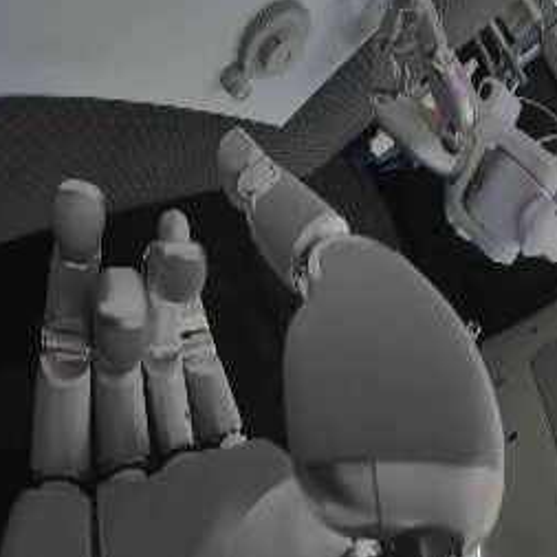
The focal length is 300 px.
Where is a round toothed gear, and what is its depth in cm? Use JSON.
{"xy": [278, 31], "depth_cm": 18.2}
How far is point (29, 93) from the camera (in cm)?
11.9
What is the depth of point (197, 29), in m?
0.157
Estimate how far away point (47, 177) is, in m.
0.181
